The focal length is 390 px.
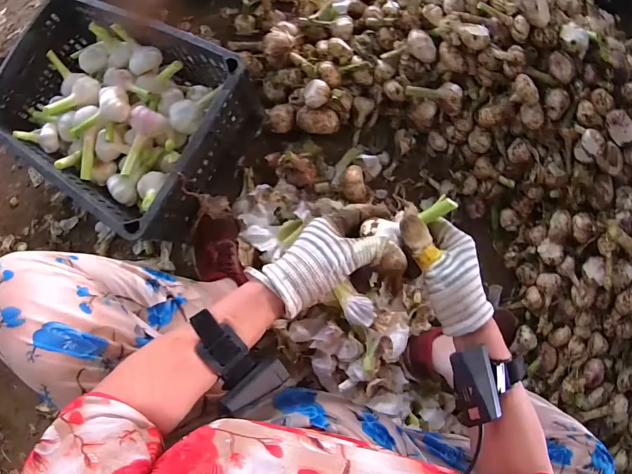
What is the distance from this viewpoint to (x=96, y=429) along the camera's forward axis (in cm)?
22.1

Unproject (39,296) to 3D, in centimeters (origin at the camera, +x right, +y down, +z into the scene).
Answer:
(-24.1, 5.3, 27.6)

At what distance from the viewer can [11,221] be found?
649 mm

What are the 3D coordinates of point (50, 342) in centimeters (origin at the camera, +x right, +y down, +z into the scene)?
(-23.4, 9.6, 27.8)

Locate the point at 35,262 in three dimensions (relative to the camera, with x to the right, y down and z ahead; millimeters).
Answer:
(-256, 23, 289)

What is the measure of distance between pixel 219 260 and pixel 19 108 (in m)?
0.491

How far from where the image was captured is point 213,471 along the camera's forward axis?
0.629ft

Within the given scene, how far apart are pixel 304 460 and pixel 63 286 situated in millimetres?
265

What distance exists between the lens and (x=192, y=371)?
296 millimetres

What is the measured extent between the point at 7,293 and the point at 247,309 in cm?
22.1

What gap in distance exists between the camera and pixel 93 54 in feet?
1.842

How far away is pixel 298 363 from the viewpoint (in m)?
0.603

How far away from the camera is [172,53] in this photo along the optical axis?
0.551 meters

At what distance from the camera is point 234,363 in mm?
315

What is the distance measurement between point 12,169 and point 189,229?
0.468m

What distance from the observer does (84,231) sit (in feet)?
2.168

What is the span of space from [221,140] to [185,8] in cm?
40.2
